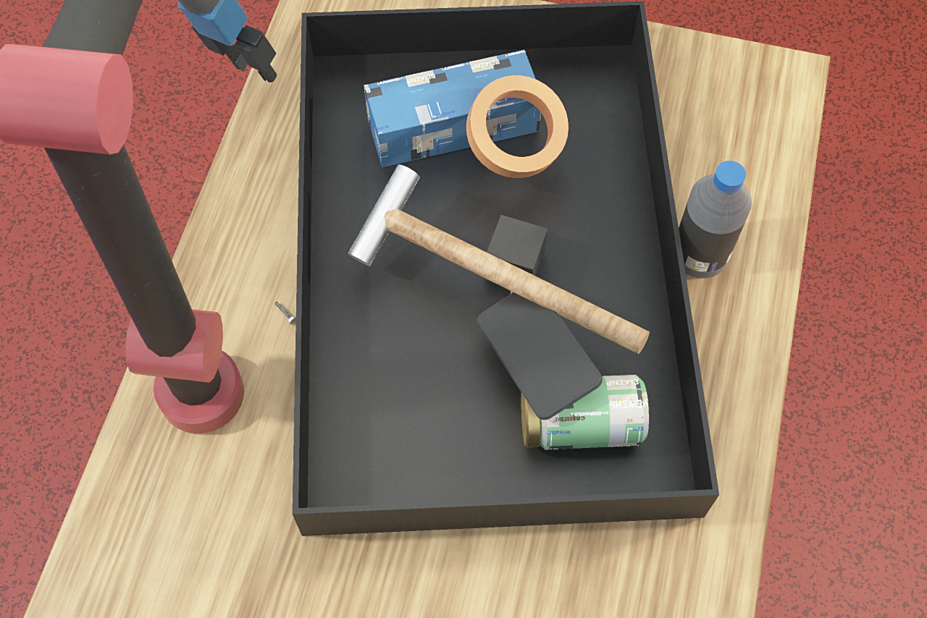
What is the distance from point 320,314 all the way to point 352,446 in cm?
15.7

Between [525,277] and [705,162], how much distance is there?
0.307 m

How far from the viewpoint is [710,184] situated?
1162mm

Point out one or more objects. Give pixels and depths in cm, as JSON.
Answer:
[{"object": "box", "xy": [444, 108], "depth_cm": 128.8}]

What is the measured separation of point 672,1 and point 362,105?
1404mm

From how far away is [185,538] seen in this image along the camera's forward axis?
3.738 feet

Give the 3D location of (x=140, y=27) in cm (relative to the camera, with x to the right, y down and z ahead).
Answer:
(-70.7, -61.6, 252.9)

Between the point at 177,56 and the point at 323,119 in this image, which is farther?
the point at 177,56

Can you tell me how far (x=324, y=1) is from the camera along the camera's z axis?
144.7cm

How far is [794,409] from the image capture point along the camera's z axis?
6.994 ft

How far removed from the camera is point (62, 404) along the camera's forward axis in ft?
6.989

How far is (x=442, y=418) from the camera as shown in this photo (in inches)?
47.00

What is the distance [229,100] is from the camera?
244.1 centimetres

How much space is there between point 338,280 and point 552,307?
0.249 m

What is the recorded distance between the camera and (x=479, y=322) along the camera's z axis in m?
1.194

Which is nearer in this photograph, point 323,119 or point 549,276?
point 549,276

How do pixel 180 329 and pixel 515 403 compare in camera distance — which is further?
pixel 515 403

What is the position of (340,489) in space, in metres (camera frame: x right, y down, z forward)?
(-0.124, 0.181, 1.159)
